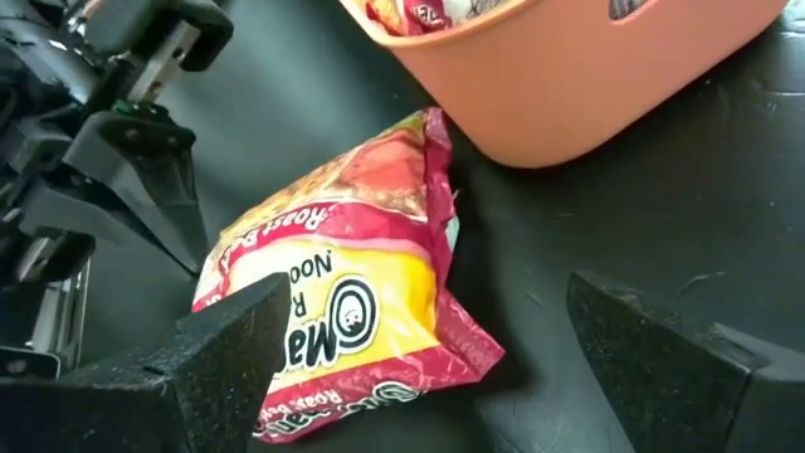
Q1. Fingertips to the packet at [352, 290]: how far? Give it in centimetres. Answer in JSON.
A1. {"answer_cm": 3.2}

